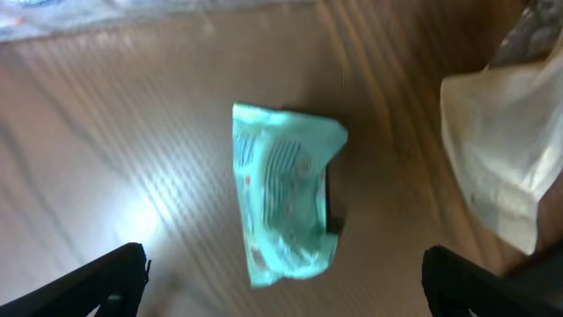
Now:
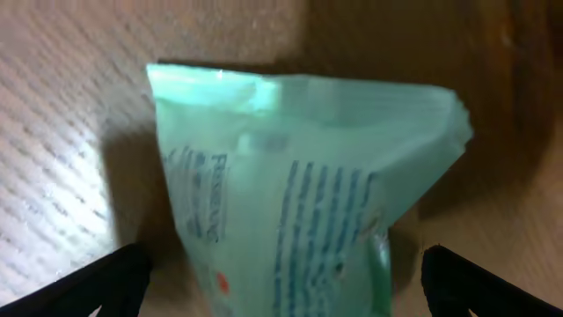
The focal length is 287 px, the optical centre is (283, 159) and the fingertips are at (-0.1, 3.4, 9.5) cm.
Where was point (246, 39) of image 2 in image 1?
[274, 98]
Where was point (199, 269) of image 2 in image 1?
[239, 180]
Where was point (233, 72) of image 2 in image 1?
[263, 109]
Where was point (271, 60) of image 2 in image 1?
[280, 107]
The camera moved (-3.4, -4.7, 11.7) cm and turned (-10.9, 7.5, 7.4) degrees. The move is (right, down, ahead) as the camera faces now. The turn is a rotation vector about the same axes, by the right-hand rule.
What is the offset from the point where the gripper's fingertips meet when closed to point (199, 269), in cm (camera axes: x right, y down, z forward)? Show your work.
In image 1: (239, 180)
Lens distortion: small
Without the rotation = (239, 180) rotated by (10.9, -7.5, -7.4) degrees = (199, 133)
Shift in y = 133 - 269 = -136 px
Pixels from centre = 133 - 159 = -26 px
Depth = (focal length · move down - pixels from centre · move ahead) / shift = (287 · (-4.7) - (-26) · 11.7) / (-136) = (-1348.9 - (-304.2)) / (-136) = -1044.7 / (-136) = 7.7 cm
Right of the camera = (x - centre x) · depth / focal length = (199 - 283) · 7.7 / 287 = -2.3 cm
Down from the camera = (y - centre y) · depth / focal length = (269 - 159) · 7.7 / 287 = 3.0 cm
From the fingertips = (right, down, depth) - fingertips = (-2.3, 3.0, 7.7) - (-0.1, 3.4, 9.5) = (-2.2, -0.4, -1.8) cm
If I closed now, would that point be between the fingertips? maybe
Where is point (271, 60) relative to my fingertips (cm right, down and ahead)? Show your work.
In image 1: (280, 107)
Lens distortion: small
Without the rotation = (280, 107) rotated by (10.9, -7.5, -7.4) degrees = (230, 50)
Shift in x = 230 - 271 = -41 px
Pixels from centre = 230 - 283 = -53 px
Depth = (focal length · move right - pixels from centre · move ahead) / shift = (287 · (-3.4) - (-53) · 11.7) / (-41) = (-975.8 - (-620.1)) / (-41) = -355.7 / (-41) = 8.7 cm
Right of the camera = (x - centre x) · depth / focal length = (271 - 283) · 8.7 / 287 = -0.4 cm
Down from the camera = (y - centre y) · depth / focal length = (60 - 159) · 8.7 / 287 = -3.0 cm
From the fingertips = (right, down, depth) - fingertips = (-0.4, -3.0, 8.7) - (-0.1, 3.4, 9.5) = (-0.3, -6.4, -0.8) cm
If I closed now, would that point be between the fingertips? no
